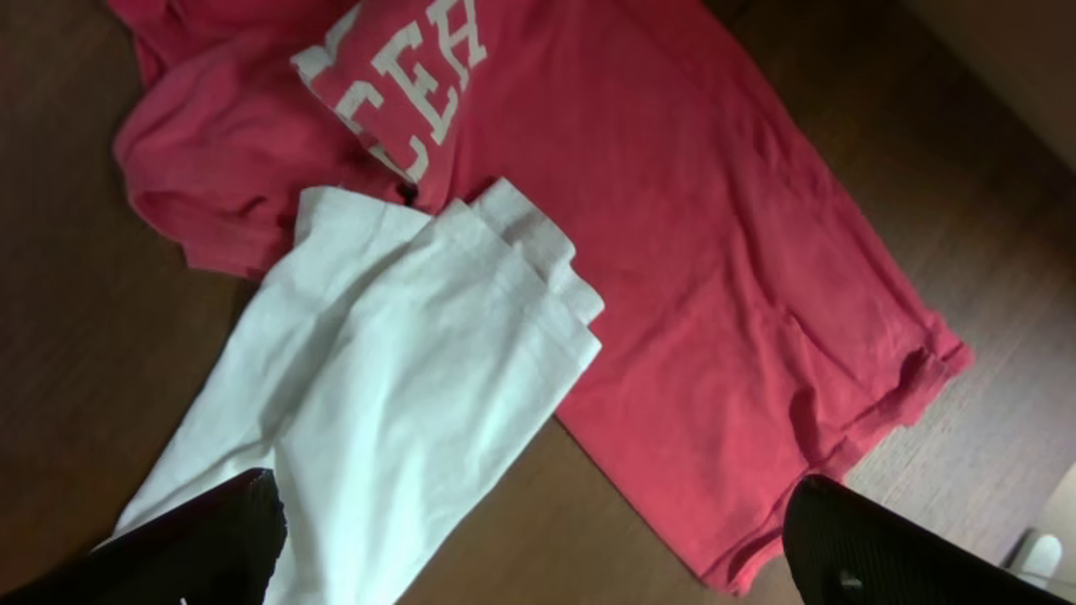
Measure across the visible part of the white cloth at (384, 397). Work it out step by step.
Physical size ≈ 17.0 cm
Endpoints: (243, 318), (506, 466)
Apparent size = √((506 − 243)² + (466 − 318)²) = 302 px
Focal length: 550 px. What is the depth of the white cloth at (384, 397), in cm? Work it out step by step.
Distance = focal length × physical size ÷ apparent size = 550 × 17.0 ÷ 302 = 31.0 cm
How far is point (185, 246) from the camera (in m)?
0.298
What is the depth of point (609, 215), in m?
0.334
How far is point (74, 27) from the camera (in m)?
0.300
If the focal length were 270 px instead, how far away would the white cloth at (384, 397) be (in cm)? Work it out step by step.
Distance = focal length × physical size ÷ apparent size = 270 × 17.0 ÷ 302 = 15.2 cm
